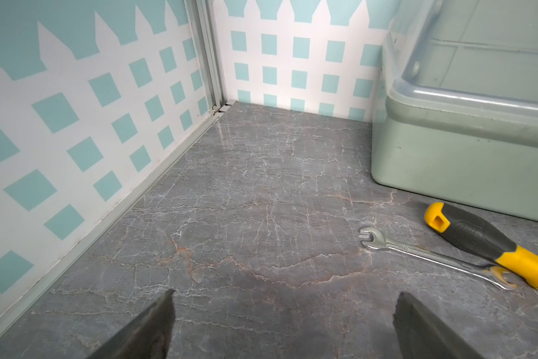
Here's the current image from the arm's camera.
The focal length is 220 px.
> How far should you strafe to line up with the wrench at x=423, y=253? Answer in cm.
The off-center distance of the wrench at x=423, y=253 from the gripper centerline is 13.4 centimeters to the right.
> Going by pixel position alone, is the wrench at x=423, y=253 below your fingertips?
No.
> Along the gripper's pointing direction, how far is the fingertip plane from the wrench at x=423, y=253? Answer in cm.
The forward offset of the wrench at x=423, y=253 from the gripper's fingertips along the gripper's axis is 9.6 centimeters.
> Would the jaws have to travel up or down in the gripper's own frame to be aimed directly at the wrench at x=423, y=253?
In the tool frame, the vertical direction toward the wrench at x=423, y=253 is down.
